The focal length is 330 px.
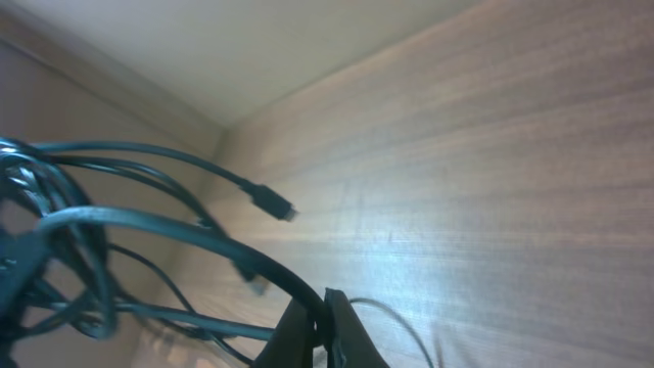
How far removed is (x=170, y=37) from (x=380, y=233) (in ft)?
2.169

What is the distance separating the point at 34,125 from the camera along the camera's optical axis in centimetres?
76.8

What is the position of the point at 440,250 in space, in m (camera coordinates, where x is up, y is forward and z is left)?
(-0.077, 0.375, -0.133)

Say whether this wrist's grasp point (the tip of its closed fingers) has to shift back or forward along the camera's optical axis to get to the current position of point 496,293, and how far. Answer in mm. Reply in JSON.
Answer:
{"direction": "forward", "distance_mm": 222}

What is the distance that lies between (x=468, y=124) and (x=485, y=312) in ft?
0.753

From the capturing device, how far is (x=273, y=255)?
0.596 m

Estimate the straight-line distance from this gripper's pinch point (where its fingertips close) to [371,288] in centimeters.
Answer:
34.4

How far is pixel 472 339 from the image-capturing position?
314 millimetres

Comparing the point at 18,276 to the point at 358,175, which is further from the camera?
the point at 358,175

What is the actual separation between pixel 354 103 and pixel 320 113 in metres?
0.096

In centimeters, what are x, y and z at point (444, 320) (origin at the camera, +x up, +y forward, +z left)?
(-14.2, 34.0, -12.4)

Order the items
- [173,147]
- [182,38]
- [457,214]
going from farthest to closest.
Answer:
[173,147] > [182,38] > [457,214]

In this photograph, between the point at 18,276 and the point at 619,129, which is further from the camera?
the point at 619,129

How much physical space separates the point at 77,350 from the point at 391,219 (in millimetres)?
804

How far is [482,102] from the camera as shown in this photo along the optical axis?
42.4cm

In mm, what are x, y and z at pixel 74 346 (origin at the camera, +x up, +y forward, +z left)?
(-375, 755, 574)

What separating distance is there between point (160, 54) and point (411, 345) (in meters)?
0.833

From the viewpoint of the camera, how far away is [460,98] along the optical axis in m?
0.453

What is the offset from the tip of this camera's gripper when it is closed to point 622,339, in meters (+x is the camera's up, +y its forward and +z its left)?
(-0.082, 0.150, -0.223)

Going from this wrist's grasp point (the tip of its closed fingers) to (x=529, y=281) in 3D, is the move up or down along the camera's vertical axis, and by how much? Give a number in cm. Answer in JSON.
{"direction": "down", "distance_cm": 5.6}

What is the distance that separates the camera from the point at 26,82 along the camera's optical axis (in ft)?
2.521

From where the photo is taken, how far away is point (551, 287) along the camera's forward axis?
28.8 centimetres

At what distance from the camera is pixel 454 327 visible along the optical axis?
33.0 cm

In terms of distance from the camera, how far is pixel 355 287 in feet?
1.435

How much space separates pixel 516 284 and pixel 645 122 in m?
0.184

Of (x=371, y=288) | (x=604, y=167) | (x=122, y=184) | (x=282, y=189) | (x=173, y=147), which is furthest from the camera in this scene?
(x=173, y=147)

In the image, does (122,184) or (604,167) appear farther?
(122,184)
